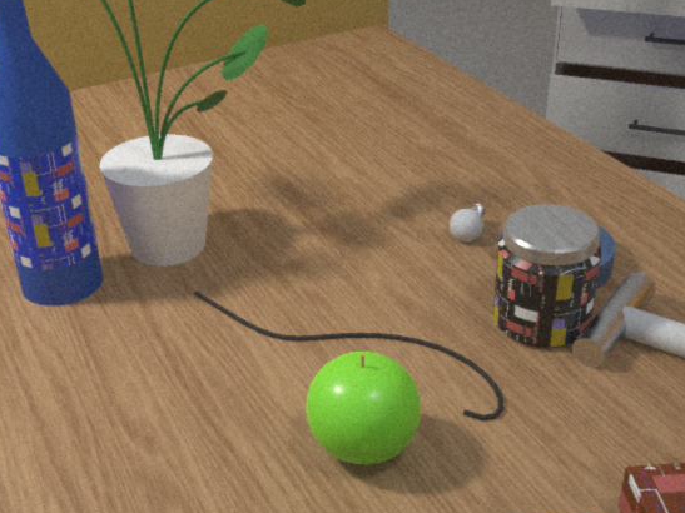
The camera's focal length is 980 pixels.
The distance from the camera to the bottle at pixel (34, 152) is 79.1 cm.
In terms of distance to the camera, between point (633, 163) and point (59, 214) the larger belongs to point (633, 163).
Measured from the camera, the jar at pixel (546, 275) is 76.9 cm away.
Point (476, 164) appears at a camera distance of 108.5 cm.
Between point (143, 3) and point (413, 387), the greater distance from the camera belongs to point (143, 3).
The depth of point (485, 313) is 85.4 cm.
